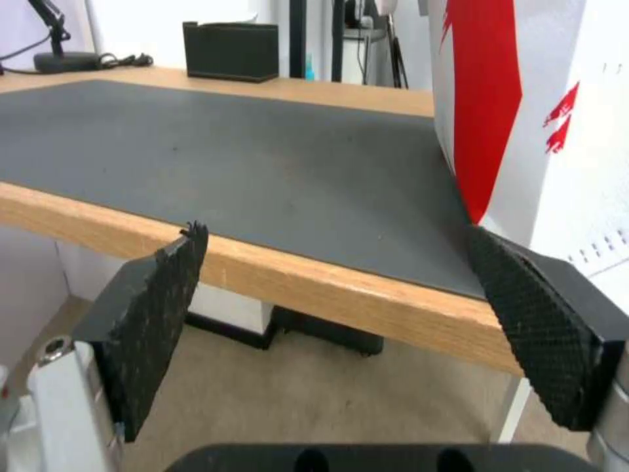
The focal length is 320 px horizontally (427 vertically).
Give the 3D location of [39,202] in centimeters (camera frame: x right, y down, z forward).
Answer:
(-26.1, -2.1, 29.8)

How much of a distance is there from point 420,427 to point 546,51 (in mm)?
1024

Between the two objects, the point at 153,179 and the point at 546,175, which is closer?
the point at 546,175

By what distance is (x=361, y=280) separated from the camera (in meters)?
0.23

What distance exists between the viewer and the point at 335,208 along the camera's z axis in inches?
11.55

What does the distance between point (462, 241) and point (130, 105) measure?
0.55m

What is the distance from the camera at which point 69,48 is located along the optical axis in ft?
3.18

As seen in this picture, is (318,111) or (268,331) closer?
(318,111)

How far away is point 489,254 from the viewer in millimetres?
118

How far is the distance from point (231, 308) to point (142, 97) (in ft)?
2.53

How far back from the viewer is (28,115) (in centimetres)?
48.8

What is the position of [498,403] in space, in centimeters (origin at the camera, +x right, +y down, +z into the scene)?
(61.5, 43.2, 106.5)

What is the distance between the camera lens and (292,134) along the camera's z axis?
44.4 centimetres

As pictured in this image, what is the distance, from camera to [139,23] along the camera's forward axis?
923mm

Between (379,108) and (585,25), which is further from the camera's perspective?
(379,108)

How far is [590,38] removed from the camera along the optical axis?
0.480ft

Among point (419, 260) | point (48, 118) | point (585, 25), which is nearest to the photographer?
point (585, 25)

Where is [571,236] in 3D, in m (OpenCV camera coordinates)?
(0.145, 0.001, 0.179)

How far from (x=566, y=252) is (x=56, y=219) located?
1.340 ft

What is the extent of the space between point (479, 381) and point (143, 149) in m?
1.18

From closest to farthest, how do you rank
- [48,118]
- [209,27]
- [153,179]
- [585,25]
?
[585,25]
[153,179]
[48,118]
[209,27]

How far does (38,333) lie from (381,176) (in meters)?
1.51

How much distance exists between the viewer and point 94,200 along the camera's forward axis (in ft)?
0.97
